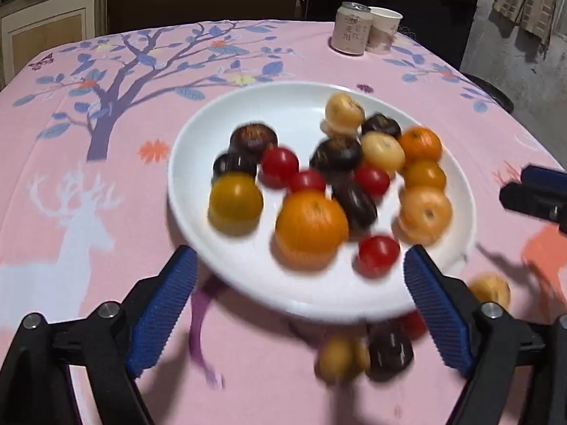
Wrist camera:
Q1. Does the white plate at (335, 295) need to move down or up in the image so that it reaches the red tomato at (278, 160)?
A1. up

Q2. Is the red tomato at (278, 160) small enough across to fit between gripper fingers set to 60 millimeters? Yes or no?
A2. yes

